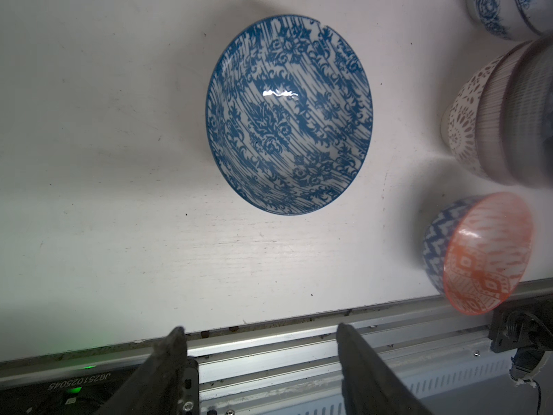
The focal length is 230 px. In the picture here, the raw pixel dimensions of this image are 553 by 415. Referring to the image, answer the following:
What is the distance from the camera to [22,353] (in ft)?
0.584

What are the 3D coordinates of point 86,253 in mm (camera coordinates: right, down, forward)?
(-153, 34, 179)

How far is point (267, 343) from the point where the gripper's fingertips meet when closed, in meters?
0.172

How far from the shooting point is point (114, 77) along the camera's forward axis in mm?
164

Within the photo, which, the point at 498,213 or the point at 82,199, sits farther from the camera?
the point at 498,213

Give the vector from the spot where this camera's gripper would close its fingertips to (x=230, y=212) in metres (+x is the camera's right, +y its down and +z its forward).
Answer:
(-0.037, -0.046, 0.113)

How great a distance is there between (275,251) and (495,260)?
0.251m

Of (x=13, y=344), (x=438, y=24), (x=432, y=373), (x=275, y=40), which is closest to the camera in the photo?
(x=275, y=40)

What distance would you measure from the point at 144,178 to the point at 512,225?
364 millimetres

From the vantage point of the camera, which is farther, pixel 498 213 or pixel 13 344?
pixel 498 213

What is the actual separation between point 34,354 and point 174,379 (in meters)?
0.200

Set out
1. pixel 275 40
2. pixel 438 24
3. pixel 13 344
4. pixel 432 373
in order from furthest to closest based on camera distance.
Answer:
pixel 432 373, pixel 438 24, pixel 13 344, pixel 275 40

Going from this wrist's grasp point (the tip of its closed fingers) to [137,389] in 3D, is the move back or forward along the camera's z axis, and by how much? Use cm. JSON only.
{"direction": "back", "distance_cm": 3.4}

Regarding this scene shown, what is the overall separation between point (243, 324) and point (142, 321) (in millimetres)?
93

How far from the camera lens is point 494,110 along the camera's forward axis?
0.180 m

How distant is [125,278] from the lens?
0.192m

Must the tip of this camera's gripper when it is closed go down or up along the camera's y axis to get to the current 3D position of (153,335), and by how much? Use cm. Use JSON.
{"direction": "down", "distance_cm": 6.0}

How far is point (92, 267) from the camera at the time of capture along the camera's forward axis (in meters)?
0.183

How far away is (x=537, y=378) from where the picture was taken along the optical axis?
1.374ft

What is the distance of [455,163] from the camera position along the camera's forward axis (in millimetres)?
277

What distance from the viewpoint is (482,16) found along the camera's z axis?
0.221m

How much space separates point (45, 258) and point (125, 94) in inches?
5.25

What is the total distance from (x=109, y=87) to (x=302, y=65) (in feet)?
0.473

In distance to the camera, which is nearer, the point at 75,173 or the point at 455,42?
the point at 75,173

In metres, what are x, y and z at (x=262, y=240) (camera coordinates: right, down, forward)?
(-0.014, 0.030, 0.223)

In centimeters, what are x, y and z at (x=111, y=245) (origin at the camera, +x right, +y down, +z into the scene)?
(-13.6, 2.9, 18.4)

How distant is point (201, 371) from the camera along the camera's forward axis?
229mm
